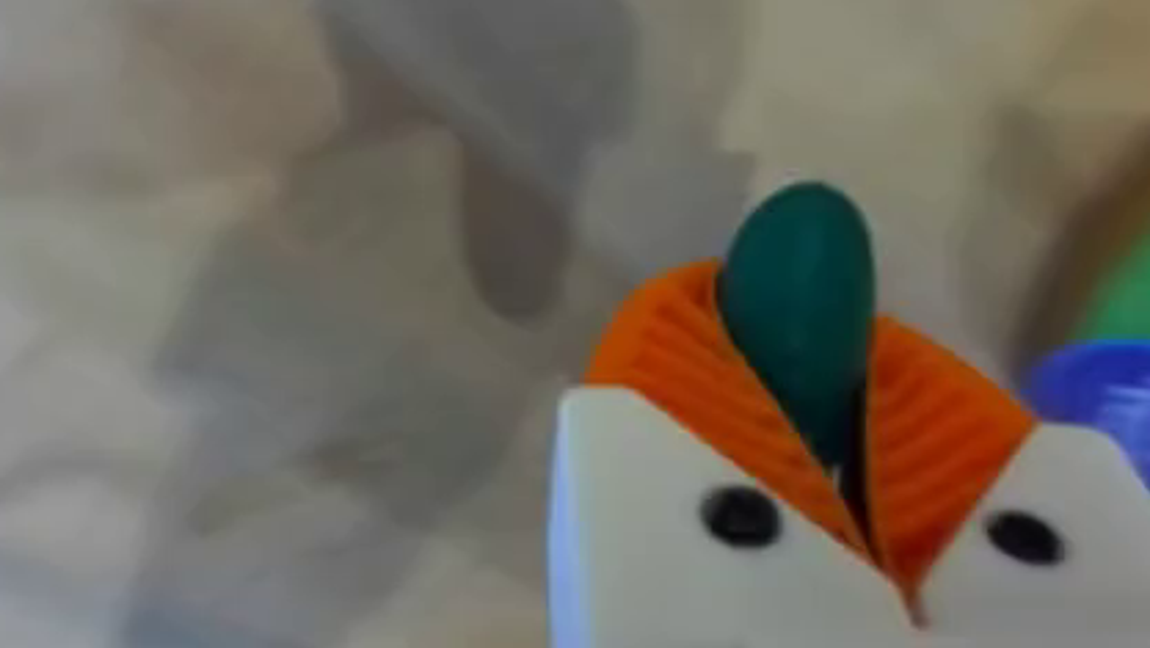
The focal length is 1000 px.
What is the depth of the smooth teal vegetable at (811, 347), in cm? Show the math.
True span ~ 2.0 cm
Endpoints: (734, 347), (870, 347)
Apparent span = 870 - 734 = 136 px
Distance from the camera = focal length * true span / apparent span = 1000 * 2.0 / 136 = 14.7 cm
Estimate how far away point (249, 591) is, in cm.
27.0
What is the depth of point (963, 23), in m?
0.263
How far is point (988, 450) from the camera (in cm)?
12.9
